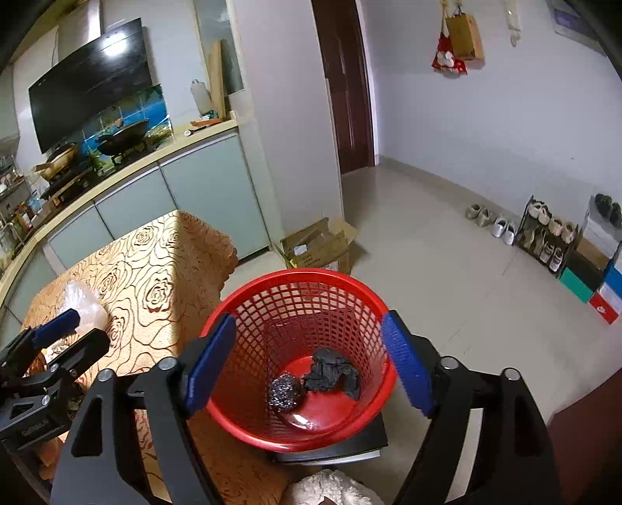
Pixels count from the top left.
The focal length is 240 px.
Depth-wise, how much farther is the spot at 161,102 than the spot at 404,338 in centimetres? Reply in plain English.

The spot at 161,102 is 96.2 cm farther back.

Is it the spot at 341,269 or the spot at 260,406 that's farther from the camera? Reply in plain English.

I think the spot at 341,269.

Does the spot at 332,83 appear deeper in the image than the spot at 245,331? Write 1 for yes and 0 for no.

1

